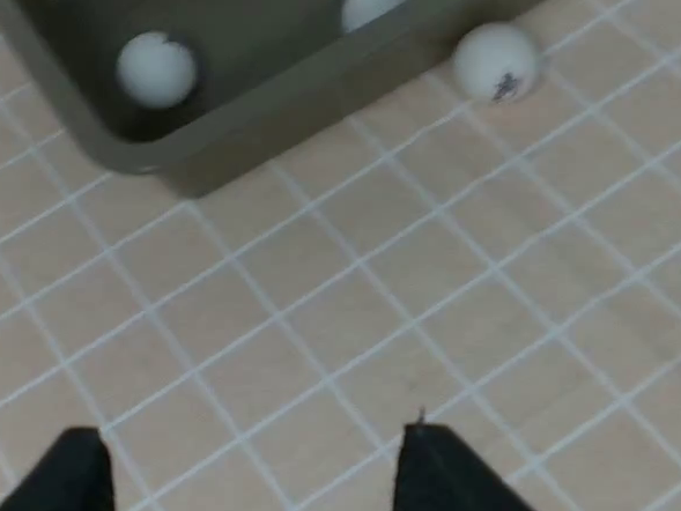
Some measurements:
From the camera, how far is the surface at (97,276)?
a. 50 cm
b. 102 cm
Answer:
a. 50 cm
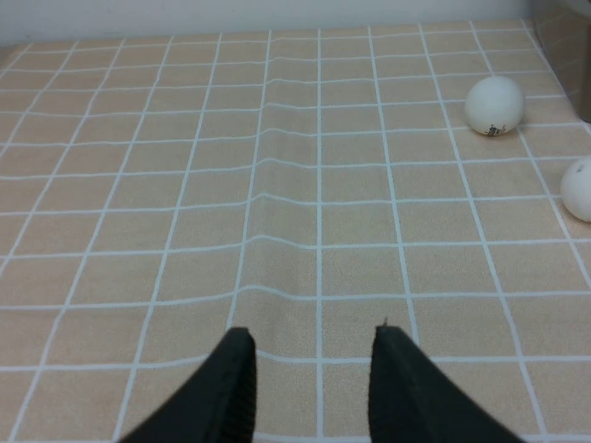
From the camera, how far is the surface at (321,47)?
a. 52 cm
b. 24 cm
c. 36 cm
Answer:
a. 52 cm
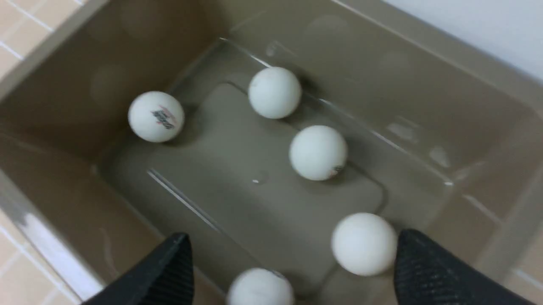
From the camera, how far is the surface at (146,101)?
a. 29 cm
b. 59 cm
Answer:
a. 29 cm
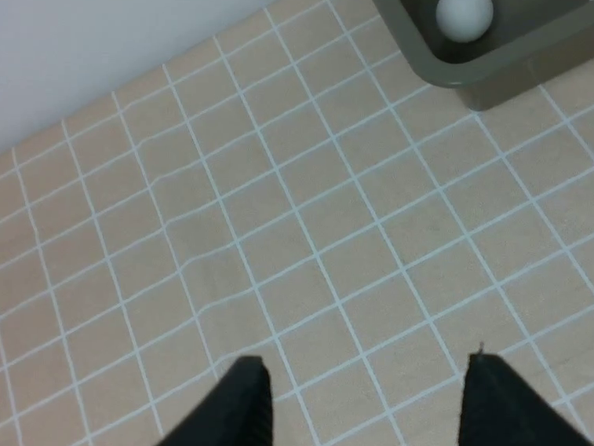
From the camera, how far is the surface at (316,301)?
a. 13 cm
b. 91 cm
c. 47 cm
d. 25 cm
Answer:
c. 47 cm
